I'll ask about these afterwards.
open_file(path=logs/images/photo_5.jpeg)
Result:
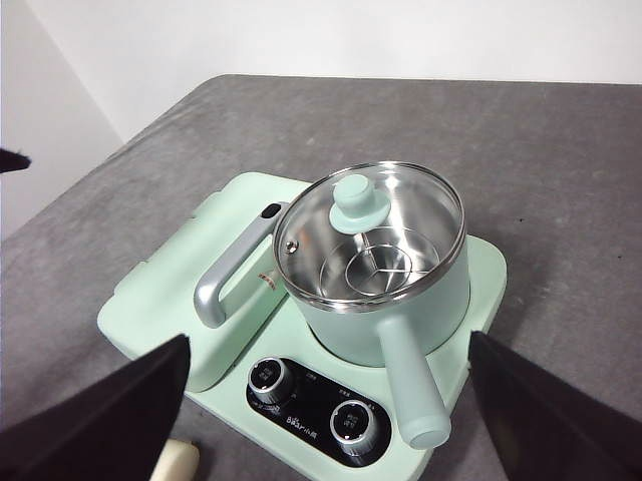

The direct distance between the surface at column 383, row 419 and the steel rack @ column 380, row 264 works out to 121 millimeters.
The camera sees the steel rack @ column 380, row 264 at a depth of 381 millimeters.
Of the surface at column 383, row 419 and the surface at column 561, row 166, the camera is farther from the surface at column 561, row 166.
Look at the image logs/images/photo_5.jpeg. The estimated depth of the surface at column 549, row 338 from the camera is 405 millimeters.
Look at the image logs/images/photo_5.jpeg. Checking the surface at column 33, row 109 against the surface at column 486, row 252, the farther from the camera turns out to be the surface at column 33, row 109.
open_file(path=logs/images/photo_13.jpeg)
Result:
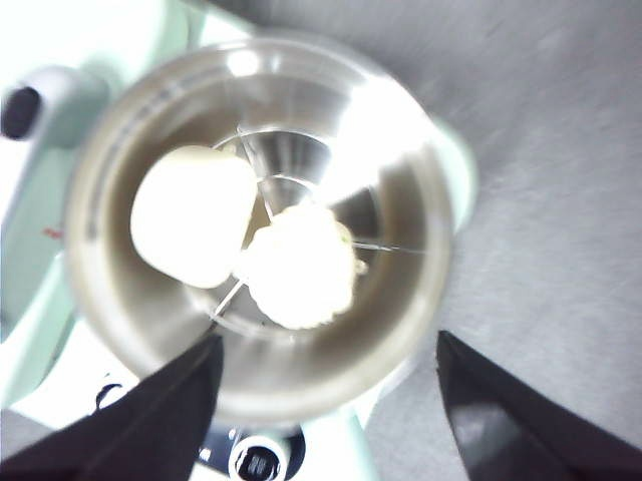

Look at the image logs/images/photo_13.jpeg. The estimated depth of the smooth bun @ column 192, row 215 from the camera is 187 millimeters.
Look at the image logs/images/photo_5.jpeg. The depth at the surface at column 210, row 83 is 1037 millimeters.
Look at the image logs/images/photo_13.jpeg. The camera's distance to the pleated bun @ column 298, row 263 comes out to 202 millimeters.
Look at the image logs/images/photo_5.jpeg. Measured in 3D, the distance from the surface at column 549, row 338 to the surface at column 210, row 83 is 904 millimeters.
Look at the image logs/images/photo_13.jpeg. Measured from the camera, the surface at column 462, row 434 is 104 millimeters away.
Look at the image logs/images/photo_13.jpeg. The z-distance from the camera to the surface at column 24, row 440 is 323 millimeters.
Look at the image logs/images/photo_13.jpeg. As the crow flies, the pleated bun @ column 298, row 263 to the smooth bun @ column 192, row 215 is 50 millimeters.
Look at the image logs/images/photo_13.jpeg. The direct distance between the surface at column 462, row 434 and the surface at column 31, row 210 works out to 209 millimeters.
